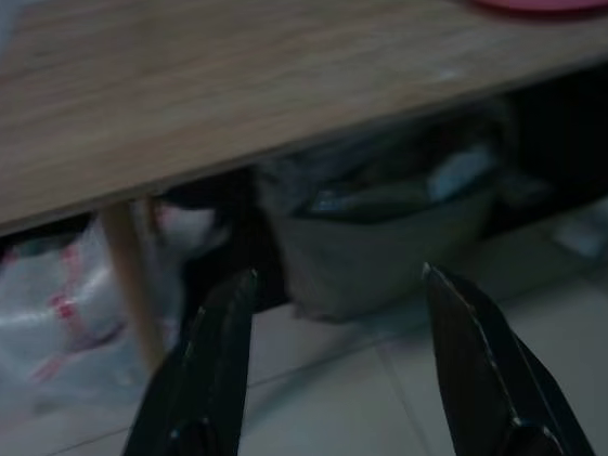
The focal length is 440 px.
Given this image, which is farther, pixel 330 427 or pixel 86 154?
pixel 330 427

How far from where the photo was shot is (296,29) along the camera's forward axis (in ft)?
1.742

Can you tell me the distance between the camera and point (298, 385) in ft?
2.888

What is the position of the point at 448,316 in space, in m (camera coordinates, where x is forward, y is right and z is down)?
(0.092, 0.030, 0.019)

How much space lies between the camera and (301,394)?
0.864 m

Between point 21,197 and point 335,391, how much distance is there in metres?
0.662

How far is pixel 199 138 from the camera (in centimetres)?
41.3

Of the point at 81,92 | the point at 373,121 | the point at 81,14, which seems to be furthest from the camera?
the point at 81,14

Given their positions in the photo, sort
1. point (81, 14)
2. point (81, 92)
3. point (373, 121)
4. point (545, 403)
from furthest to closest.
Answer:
point (81, 14)
point (81, 92)
point (373, 121)
point (545, 403)

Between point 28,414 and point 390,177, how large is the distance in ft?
2.888

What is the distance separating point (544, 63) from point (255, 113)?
0.278m

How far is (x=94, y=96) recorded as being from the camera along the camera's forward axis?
0.492 metres

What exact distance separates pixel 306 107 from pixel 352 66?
80 mm

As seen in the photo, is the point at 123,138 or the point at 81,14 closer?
the point at 123,138

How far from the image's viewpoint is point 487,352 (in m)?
0.076

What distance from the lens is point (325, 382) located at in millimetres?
875

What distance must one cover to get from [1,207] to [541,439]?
0.437 meters

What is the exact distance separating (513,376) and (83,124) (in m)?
0.484

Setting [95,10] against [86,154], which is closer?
[86,154]

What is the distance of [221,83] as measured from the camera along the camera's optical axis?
0.471m

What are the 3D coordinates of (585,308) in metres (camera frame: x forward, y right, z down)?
(0.878, 0.564, 0.160)

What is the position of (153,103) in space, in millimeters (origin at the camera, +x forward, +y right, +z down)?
(467, -160, -132)

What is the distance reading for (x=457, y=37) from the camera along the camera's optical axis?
471mm
